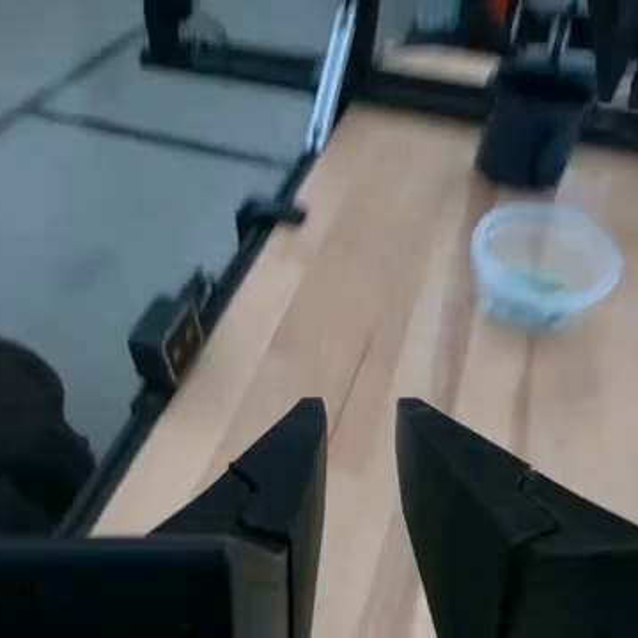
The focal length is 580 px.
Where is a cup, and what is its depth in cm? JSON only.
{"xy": [541, 96], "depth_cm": 53.5}
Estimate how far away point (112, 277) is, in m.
1.654
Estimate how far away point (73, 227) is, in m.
1.817
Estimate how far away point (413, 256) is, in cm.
49.3
